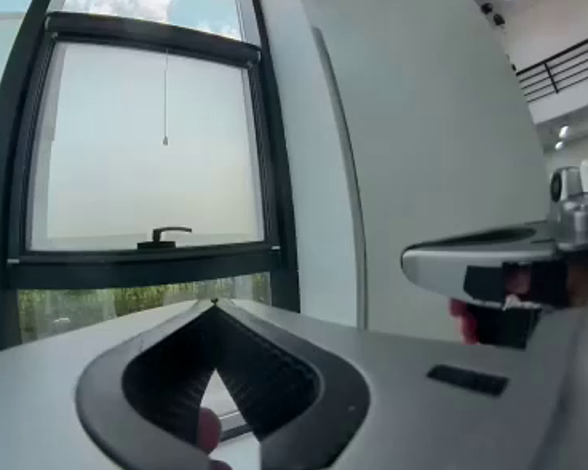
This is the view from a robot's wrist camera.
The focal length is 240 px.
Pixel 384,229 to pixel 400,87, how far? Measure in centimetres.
33.0
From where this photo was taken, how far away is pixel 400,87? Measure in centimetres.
50.6
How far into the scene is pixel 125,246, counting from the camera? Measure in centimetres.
61.2
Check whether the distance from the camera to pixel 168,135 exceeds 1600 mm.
Nope
